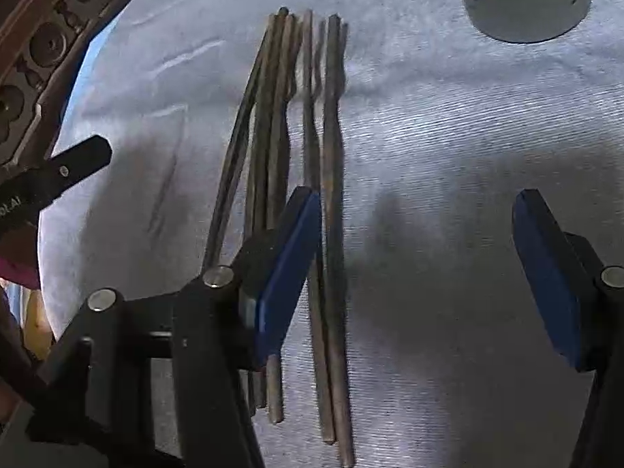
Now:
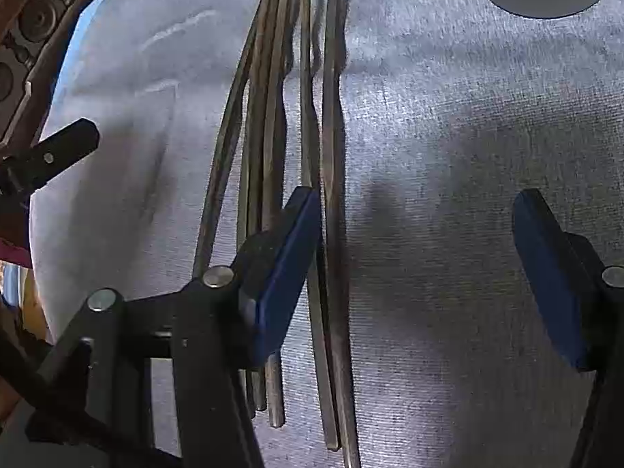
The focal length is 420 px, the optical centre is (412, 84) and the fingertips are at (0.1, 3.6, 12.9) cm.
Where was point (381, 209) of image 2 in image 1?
[376, 218]
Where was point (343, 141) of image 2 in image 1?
[341, 158]
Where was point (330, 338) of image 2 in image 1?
[327, 337]
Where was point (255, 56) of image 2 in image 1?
[260, 83]
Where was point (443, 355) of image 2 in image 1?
[437, 354]
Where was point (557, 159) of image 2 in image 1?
[537, 170]
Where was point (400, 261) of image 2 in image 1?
[394, 266]
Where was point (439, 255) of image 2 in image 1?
[431, 260]
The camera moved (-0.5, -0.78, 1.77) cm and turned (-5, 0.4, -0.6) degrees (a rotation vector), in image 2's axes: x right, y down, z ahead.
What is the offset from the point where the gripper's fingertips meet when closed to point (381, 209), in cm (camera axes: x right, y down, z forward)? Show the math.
Same point in image 1: (376, 218)
Lens distortion: small
Corrected for the turn = (376, 218) rotated by (5, -0.4, 0.6) degrees = (373, 178)
Parallax in y = 178 - 209 = -31 px
Pixels from centre = 178 - 84 = 94 px
Depth = (focal length × move down - pixels from centre × move ahead) / parallax = (420 × (-0.78) - 94 × 1.77) / (-31) = (-327.6 - 166.38) / (-31) = -493.98 / (-31) = 15.9 cm
Right of the camera ≈ -1.2 cm
Down from the camera ≈ 4.9 cm
From the fingertips = (right, down, depth) - fingertips = (-1.2, 4.9, 15.9) - (0.1, 3.6, 12.9) = (-1.3, 1.3, 3.0) cm
Between the fingers? no
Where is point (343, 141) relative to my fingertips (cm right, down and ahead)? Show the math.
Same point in image 1: (341, 158)
Lens distortion: small
Corrected for the turn = (341, 158) rotated by (5, -0.4, 0.6) degrees = (338, 120)
Parallax in y = 120 - 141 = -21 px
Pixels from centre = 120 - 84 = 36 px
Depth = (focal length × move down - pixels from centre × move ahead) / parallax = (420 × (-0.78) - 36 × 1.77) / (-21) = (-327.6 - 63.72) / (-21) = -391.32 / (-21) = 18.6 cm
Right of the camera = (x - centre x) × depth / focal length = (343 - 412) × 18.6 / 420 = -3.1 cm
Down from the camera = (y - centre y) × depth / focal length = (141 - 84) × 18.6 / 420 = 2.5 cm
From the fingertips = (right, down, depth) - fingertips = (-3.1, 2.5, 18.6) - (0.1, 3.6, 12.9) = (-3.2, -1.1, 5.7) cm
Between the fingers? no
